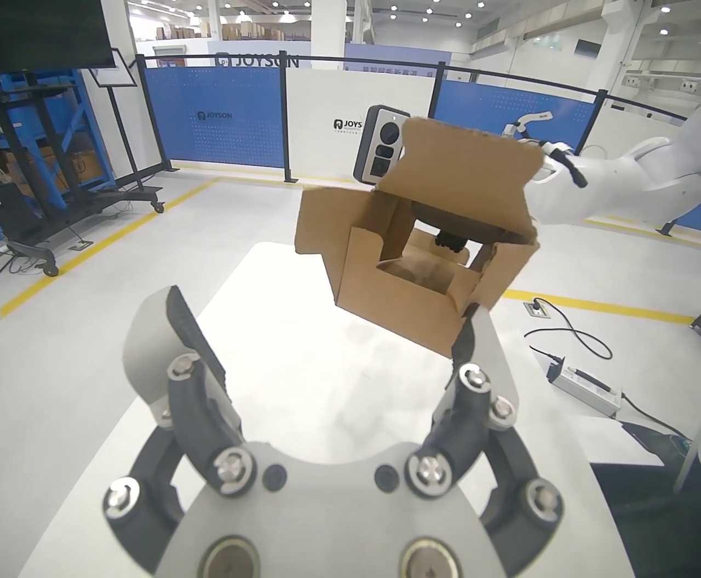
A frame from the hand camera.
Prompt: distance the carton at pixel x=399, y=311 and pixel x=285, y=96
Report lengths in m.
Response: Approx. 3.104 meters.

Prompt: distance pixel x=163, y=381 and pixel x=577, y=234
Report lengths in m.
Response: Approx. 3.377 meters.

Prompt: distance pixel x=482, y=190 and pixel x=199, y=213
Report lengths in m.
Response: Approx. 2.528 meters.

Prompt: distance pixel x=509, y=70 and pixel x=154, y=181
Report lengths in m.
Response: Approx. 5.386 meters.

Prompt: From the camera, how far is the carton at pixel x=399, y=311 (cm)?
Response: Approx. 15.8 centimeters.

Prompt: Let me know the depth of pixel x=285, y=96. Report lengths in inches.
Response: Approx. 98.8 inches.

